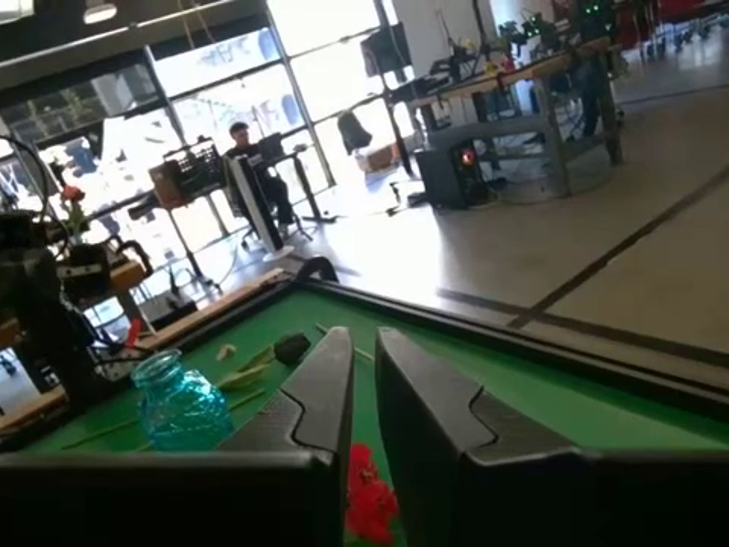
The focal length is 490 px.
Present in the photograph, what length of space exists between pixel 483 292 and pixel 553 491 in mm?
2444

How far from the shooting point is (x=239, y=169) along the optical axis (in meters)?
3.936

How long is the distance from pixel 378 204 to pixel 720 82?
2.756 meters

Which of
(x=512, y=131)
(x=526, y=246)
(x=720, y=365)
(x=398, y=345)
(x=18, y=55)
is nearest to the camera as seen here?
(x=398, y=345)

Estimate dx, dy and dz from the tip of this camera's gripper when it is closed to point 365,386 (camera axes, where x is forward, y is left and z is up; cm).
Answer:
(40.1, 0.2, -9.8)

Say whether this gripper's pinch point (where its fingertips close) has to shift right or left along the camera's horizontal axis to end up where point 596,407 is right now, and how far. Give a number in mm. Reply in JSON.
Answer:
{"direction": "right", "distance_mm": 174}

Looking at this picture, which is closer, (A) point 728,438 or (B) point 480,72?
(A) point 728,438

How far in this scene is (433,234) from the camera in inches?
134.36

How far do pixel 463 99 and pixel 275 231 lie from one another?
70.97 inches

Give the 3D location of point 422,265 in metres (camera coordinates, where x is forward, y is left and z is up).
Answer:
(2.972, -0.339, 0.050)

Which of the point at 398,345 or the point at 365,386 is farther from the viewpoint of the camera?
the point at 365,386

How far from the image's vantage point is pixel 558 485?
0.141 feet

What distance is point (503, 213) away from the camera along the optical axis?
3.316 meters

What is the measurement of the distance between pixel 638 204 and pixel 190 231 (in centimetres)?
320.8

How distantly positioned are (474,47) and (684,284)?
2.431 metres

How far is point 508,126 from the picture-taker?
327.7cm

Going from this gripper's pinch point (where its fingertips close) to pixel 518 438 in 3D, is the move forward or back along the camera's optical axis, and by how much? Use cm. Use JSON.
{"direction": "back", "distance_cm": 4.7}

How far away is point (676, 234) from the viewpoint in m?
2.326

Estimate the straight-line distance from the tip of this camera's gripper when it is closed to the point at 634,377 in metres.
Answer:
0.346

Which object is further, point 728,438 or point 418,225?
point 418,225

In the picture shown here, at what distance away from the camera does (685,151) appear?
3196mm

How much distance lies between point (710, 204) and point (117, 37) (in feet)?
14.783

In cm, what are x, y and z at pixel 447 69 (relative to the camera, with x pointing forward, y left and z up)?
(376.3, -61.6, 153.9)

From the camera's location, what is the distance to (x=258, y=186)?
405.2 centimetres

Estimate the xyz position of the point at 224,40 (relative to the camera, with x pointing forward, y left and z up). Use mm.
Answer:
(4503, 1318, 2184)

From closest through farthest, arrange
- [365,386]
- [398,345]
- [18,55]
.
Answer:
[398,345] → [365,386] → [18,55]

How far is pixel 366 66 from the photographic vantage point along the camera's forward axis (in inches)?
161.50
